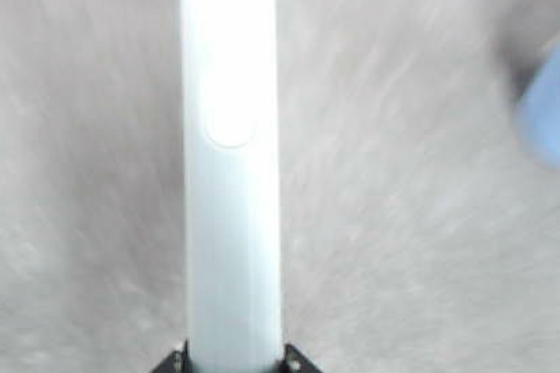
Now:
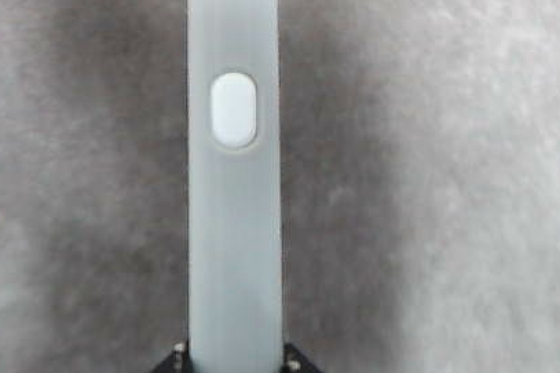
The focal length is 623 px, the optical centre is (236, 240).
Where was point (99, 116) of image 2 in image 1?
[169, 227]
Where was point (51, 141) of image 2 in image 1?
[148, 244]
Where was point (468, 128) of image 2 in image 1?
[356, 195]
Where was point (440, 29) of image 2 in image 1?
[331, 149]
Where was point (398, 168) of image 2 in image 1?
[326, 222]
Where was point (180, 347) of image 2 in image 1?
on the gripper
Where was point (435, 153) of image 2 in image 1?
[343, 211]
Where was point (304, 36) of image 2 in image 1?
hidden
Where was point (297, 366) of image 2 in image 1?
on the gripper
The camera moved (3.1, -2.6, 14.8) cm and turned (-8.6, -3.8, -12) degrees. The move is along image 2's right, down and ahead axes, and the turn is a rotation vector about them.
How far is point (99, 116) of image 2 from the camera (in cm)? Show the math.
Same point in image 1: (169, 227)
Lens distortion: small
With the camera's turn undone = (169, 227) rotated by (8.6, 3.8, 12) degrees = (224, 124)
Parallax in x = 224 - 99 = 125 px
Pixels from centre = 224 - 236 = -12 px
Depth = (focal length * move right - pixels from centre * move ahead) / parallax = (623 * 3.1 - (-12) * 14.8) / 125 = (1931.3 - (-177.6)) / 125 = 2108.9 / 125 = 16.9 cm
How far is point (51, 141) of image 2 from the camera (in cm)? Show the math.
Same point in image 1: (148, 244)
Lens distortion: small
With the camera's turn undone = (148, 244) rotated by (8.6, 3.8, 12) degrees = (200, 137)
Parallax in x = 200 - 51 = 149 px
Pixels from centre = 200 - 236 = -36 px
Depth = (focal length * move right - pixels from centre * move ahead) / parallax = (623 * 3.1 - (-36) * 14.8) / 149 = (1931.3 - (-532.8)) / 149 = 2464.1 / 149 = 16.5 cm
